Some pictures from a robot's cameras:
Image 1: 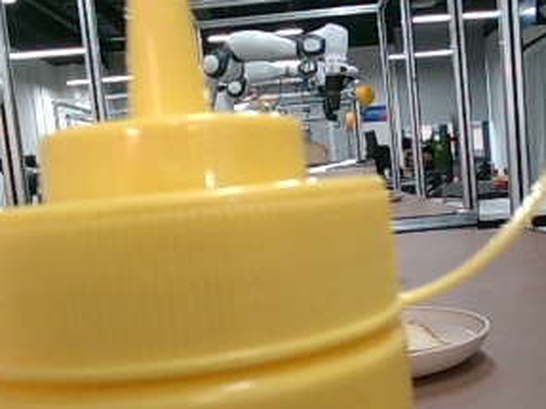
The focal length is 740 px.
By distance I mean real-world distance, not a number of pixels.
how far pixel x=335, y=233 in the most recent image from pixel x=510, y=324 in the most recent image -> Around 685 millimetres
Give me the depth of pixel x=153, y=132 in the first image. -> Around 83 millimetres
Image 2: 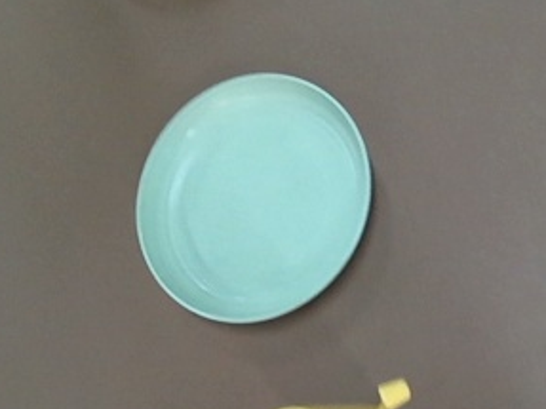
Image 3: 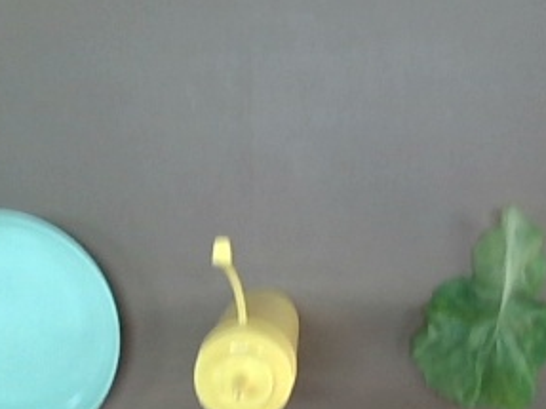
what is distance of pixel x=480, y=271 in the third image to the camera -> Around 591 millimetres
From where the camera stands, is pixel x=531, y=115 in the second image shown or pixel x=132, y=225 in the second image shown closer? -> Pixel x=531, y=115 in the second image shown
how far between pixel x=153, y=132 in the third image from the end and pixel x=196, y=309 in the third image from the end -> Around 21 millimetres
